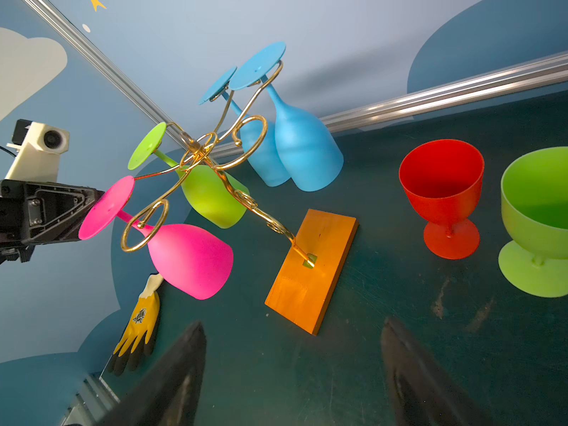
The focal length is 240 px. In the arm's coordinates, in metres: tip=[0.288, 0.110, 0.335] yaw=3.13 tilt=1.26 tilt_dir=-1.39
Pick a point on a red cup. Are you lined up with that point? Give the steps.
Red cup: at (443, 166)
Going straight down, the gripper lands at: (419, 407)
Offset right in the image ≈ 0.124 m
Offset up in the image ≈ 0.220 m
Image right, in the arm's axes = (cos(yaw), sin(yaw)) = (cos(3.13), sin(3.13)) = (-1.000, 0.012)
Image up, in the arm's axes = (-sin(yaw), cos(yaw)) = (-0.012, -1.000)
Move = offset right × image right + offset up × image up = 0.124 × (-1.000, 0.012) + 0.220 × (-0.012, -1.000) = (-0.127, -0.219) m
Goal = tip + move = (0.288, 0.110) + (-0.127, -0.219) = (0.161, -0.109) m
Distance to move = √((-0.127)² + (-0.219)²) = 0.253 m
Lined up (within 0.02 m)? 0.253 ≥ 0.02, so no
